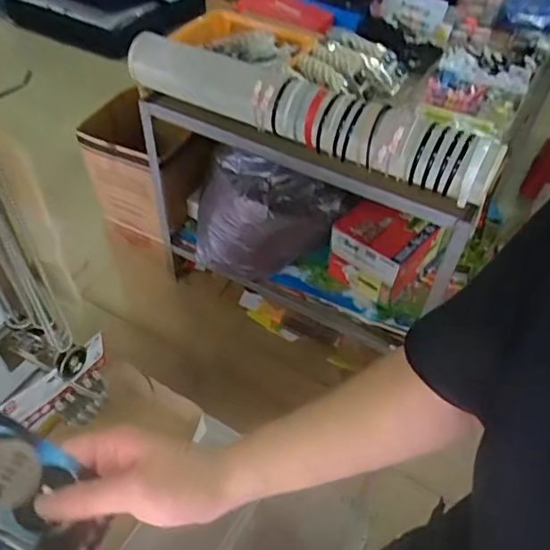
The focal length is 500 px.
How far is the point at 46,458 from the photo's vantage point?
0.324 m

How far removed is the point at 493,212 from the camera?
226.1cm

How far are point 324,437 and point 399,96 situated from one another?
1363 millimetres

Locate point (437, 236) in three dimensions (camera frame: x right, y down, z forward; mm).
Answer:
(543, -129, 1675)

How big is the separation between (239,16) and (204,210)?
0.676m

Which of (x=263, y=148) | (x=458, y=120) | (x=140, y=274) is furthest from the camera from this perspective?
(x=140, y=274)

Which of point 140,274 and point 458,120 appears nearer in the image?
point 458,120

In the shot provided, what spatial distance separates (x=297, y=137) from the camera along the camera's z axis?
126.9 cm

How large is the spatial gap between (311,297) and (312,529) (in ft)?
3.374

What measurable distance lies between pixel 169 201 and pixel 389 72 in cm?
88.5

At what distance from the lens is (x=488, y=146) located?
1118mm

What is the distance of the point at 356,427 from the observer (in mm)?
393

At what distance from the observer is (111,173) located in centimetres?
179.1

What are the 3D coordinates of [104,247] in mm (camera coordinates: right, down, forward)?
(-629, -100, 1850)

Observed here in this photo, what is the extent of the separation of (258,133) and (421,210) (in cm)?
46.7

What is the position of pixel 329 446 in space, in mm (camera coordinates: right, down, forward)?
(42, 132, 387)

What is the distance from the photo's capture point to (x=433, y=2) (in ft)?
5.988

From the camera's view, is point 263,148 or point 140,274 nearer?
point 263,148

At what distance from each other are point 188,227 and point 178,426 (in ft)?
4.004

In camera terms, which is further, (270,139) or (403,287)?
(403,287)

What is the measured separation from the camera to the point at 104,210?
75.51 inches

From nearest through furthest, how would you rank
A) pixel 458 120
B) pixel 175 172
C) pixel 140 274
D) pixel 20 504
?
pixel 20 504
pixel 458 120
pixel 175 172
pixel 140 274

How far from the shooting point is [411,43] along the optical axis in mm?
1768
